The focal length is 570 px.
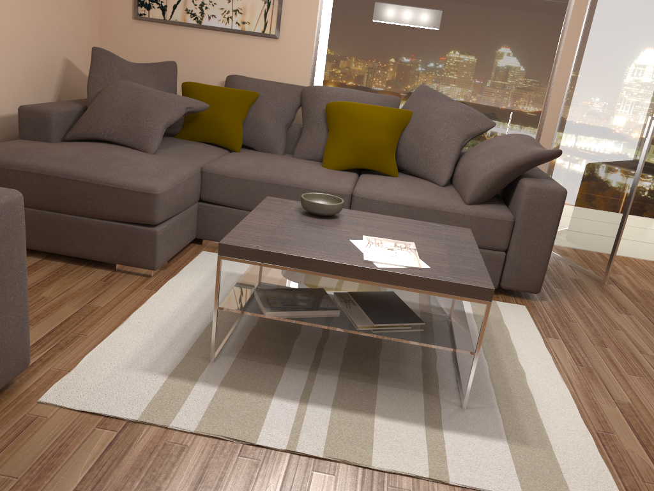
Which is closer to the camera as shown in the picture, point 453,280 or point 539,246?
point 453,280

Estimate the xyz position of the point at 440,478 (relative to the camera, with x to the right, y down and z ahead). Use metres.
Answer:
(0.39, 0.80, 1.95)

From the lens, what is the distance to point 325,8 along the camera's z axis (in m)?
4.67

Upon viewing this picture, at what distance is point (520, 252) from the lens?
3555mm

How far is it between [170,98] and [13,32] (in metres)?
1.17

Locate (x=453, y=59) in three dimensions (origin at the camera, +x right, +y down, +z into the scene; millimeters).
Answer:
(1037, -1531, 4658)

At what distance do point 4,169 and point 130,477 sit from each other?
83.6 inches

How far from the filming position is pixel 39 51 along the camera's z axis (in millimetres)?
4174

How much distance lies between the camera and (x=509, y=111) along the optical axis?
15.5 ft

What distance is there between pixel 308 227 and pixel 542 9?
3102 millimetres

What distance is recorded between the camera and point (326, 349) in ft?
8.89

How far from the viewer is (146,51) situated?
4926 millimetres

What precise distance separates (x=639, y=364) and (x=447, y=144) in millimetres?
1800

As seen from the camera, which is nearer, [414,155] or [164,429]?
[164,429]

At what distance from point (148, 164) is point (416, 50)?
8.18 ft

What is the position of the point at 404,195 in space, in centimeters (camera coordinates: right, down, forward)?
(49, -31, 359)

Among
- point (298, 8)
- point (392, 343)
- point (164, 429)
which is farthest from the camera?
point (298, 8)

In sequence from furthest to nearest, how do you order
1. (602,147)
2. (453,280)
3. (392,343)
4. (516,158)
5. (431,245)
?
(602,147) > (516,158) > (392,343) > (431,245) > (453,280)

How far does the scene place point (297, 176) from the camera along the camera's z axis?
368 cm

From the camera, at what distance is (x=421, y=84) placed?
4.75 m

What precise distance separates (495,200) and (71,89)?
3.49m

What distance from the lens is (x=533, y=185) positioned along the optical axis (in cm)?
343

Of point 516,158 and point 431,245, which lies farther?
point 516,158
